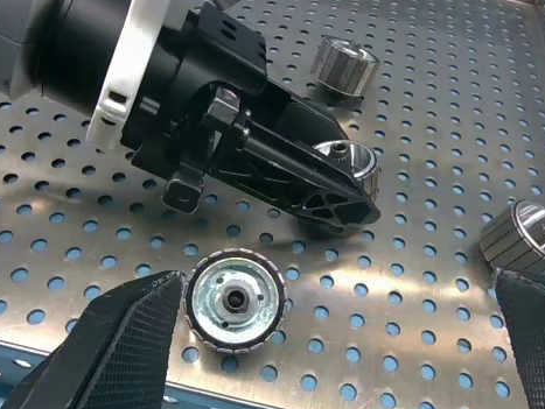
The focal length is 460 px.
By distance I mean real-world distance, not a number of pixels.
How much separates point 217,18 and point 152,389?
0.448ft

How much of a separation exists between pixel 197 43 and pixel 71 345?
0.118 meters

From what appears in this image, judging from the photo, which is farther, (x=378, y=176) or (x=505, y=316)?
(x=378, y=176)

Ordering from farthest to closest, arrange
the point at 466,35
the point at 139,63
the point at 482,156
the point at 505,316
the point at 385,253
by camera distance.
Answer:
the point at 466,35, the point at 482,156, the point at 385,253, the point at 139,63, the point at 505,316

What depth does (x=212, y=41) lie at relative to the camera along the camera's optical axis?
16.0cm

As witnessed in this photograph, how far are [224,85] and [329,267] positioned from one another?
0.090 metres

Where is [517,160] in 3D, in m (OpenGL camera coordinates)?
(0.146, 0.026, -0.271)

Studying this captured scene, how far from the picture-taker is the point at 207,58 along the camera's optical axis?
15.9 centimetres

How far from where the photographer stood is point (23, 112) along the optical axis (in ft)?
0.779

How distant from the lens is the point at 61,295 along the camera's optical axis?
0.177 m

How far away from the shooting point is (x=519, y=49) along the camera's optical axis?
0.357 metres

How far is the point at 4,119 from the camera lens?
0.763 ft

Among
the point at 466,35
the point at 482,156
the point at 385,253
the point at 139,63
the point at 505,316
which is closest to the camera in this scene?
the point at 505,316

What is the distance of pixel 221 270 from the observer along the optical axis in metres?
0.164

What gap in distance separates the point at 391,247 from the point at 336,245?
27 mm

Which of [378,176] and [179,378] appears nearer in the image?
[179,378]

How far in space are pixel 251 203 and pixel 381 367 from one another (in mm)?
94

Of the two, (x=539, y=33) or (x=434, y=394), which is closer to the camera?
(x=434, y=394)

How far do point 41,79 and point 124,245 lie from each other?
7.1 centimetres

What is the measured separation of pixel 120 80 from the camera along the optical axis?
0.148 metres

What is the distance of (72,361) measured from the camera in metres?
0.065

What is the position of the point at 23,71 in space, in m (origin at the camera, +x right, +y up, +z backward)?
(-0.081, 0.043, -0.154)

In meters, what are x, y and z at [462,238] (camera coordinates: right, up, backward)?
(0.094, -0.017, -0.224)
